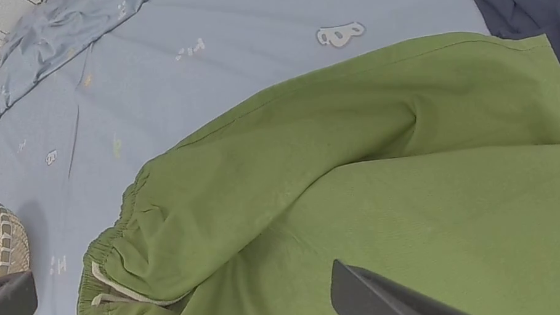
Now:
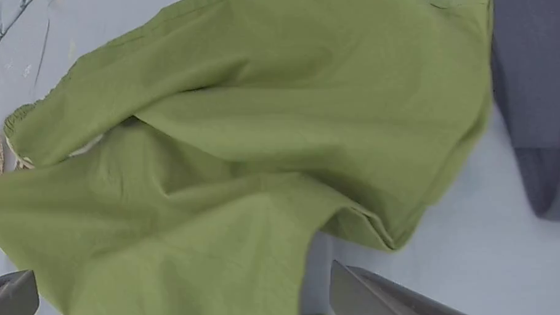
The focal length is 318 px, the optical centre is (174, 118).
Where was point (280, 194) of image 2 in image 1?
out of view
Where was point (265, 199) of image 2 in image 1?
out of view
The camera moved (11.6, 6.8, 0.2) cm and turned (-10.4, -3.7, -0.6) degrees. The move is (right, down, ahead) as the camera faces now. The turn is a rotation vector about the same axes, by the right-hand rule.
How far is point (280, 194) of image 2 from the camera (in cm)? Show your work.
In image 1: out of view, so can't triangulate
Depth by eye: about 14.7 cm
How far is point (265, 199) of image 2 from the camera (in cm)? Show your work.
In image 1: out of view, so can't triangulate
Depth by eye: about 14.8 cm
